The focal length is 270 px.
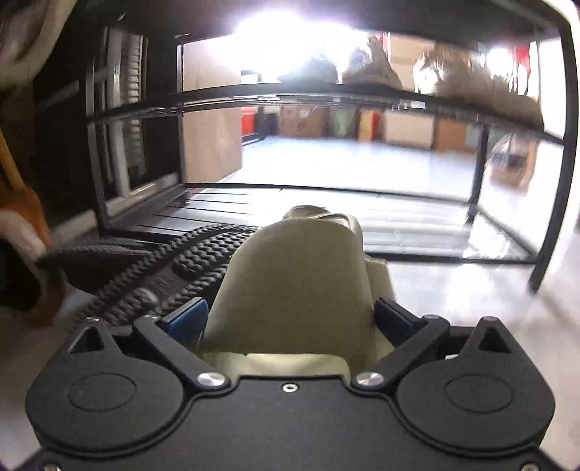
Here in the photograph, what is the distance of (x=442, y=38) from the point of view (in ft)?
1.302

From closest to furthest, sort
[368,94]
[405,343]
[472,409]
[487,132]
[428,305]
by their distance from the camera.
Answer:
[472,409] < [405,343] < [368,94] < [428,305] < [487,132]

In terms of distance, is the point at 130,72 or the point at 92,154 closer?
the point at 92,154

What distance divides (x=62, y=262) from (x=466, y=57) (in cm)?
62.4

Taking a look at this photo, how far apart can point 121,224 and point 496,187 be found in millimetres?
1451

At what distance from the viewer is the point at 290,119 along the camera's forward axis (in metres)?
2.611

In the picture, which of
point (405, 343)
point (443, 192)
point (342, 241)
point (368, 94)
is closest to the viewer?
point (405, 343)

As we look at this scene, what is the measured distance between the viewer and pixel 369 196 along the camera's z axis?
0.684 metres

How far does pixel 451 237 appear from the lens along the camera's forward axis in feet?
1.680

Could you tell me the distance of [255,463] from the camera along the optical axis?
35 mm

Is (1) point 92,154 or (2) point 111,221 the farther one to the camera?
(2) point 111,221

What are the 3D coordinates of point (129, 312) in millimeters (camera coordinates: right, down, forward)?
(-158, 70, 225)

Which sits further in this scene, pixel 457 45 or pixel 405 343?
pixel 457 45

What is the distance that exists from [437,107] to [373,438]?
0.343 metres

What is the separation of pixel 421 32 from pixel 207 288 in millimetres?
620

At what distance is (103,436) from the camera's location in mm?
33

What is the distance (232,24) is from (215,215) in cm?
44.0

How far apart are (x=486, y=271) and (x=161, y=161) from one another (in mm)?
804

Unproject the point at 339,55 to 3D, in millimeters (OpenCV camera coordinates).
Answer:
(60, -227, 271)

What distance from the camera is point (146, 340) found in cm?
6.9

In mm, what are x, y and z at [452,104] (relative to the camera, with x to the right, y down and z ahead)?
(191, -162, 249)

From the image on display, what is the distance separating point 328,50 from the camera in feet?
0.875

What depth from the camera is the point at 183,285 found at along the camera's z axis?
252mm
